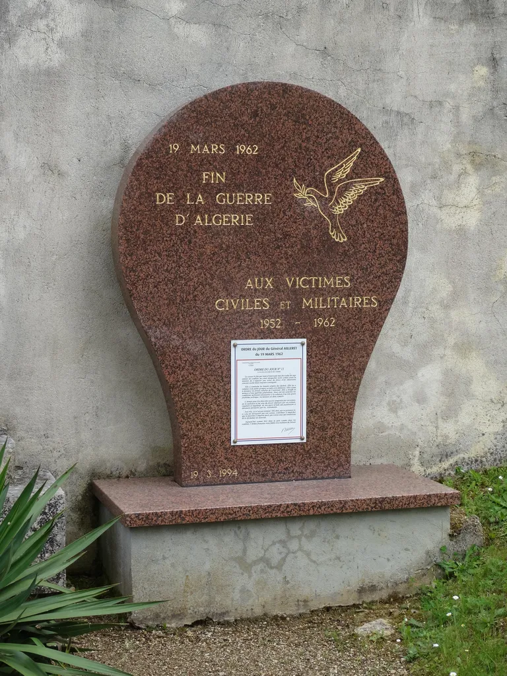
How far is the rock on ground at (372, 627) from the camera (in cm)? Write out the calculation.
Endpoints: (355, 628), (394, 630)
True size ≈ 16.8 cm
Apparent size = √((394 - 355)² + (630 - 628)²) = 39 px
Focal length ≈ 860 px
Depth = focal length × true size / apparent size = 860 × 16.8 / 39 = 370.5 cm
